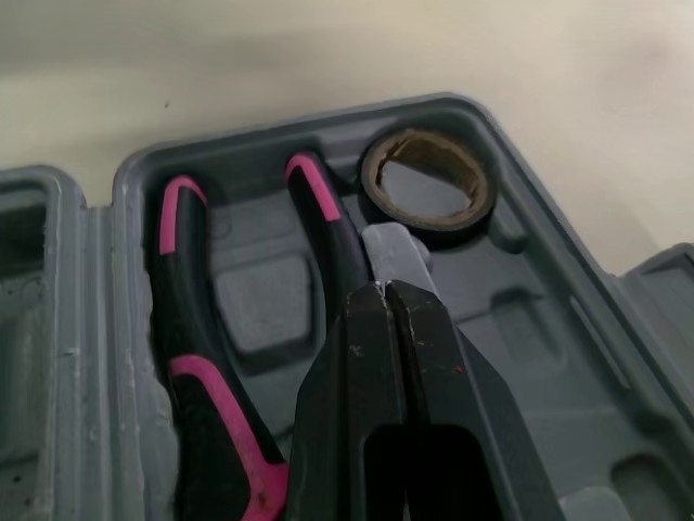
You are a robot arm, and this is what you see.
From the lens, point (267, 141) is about 5.3 inches away.
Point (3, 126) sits 6.1 inches from the camera.
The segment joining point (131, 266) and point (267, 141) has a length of 2.2 inches.
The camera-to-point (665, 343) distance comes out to 4.0 inches.
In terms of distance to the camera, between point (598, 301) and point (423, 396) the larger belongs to point (598, 301).
